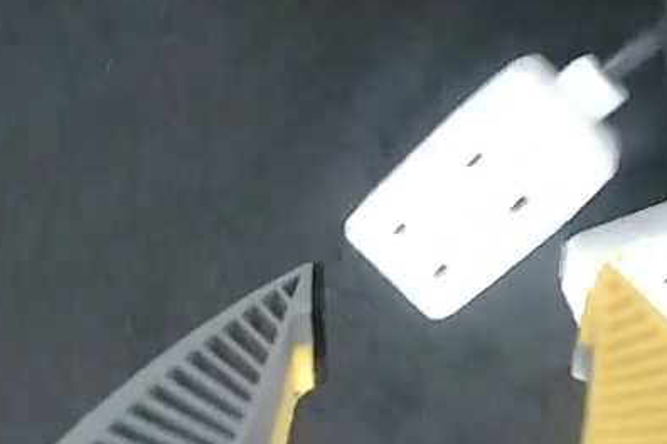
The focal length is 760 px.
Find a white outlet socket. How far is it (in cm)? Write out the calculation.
Location: (489, 187)
Edges: (391, 281), (604, 75)
Span in pixels = √((604 - 391)² + (281 - 75)²) = 296 px
Actual span ≈ 5.9 cm
Distance = focal length × actual span / span in pixels = 760 × 5.9 / 296 = 15.1 cm
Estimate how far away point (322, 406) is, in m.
0.20
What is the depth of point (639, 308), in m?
0.11
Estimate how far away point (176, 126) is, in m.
0.19
